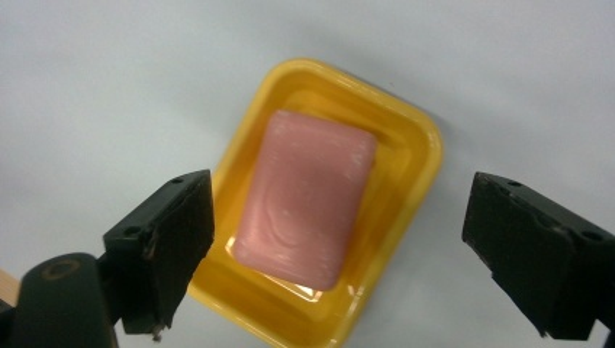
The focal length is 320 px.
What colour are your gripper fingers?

They are black.

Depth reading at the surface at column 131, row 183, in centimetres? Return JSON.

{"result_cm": 19.5}

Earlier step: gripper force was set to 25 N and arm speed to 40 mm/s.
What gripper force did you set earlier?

25 N

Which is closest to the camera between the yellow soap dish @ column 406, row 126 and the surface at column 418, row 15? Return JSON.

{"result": "yellow soap dish @ column 406, row 126"}

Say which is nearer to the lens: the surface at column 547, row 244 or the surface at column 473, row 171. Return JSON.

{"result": "surface at column 547, row 244"}

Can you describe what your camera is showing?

A pink bar with rounded corners sits in a yellow dish on a pale surface, with black gripper fingers on either side.

